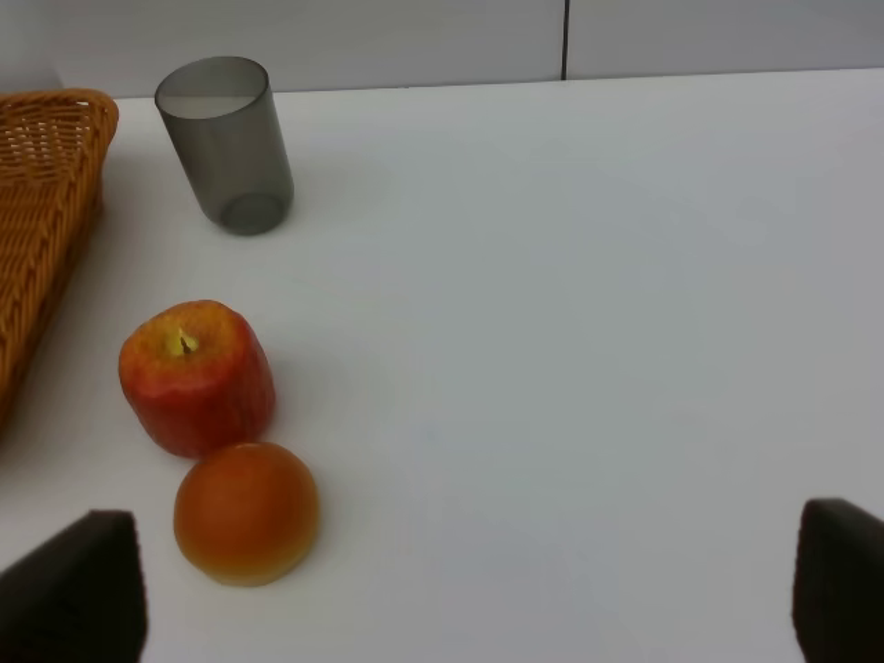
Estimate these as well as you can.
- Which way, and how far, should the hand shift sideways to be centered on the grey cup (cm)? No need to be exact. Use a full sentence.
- Measured sideways from the fingers, the position of the grey cup is 13 centimetres left.
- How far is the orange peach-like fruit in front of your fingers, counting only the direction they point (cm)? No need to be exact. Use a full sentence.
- Depth-wise, along the approach, the orange peach-like fruit lies in front of the fingers by 21 centimetres.
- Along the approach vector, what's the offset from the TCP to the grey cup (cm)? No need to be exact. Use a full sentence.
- Along the tool axis, the grey cup sits beyond the tool tip by 40 centimetres.
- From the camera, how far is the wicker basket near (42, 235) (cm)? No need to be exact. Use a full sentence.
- From the look of it, the wicker basket is 47 centimetres from the camera.
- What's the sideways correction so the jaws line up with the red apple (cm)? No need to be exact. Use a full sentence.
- Measured left/right from the fingertips, the red apple sits 12 centimetres left.
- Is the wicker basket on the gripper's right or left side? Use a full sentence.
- For alignment with the wicker basket, the direction of travel is left.
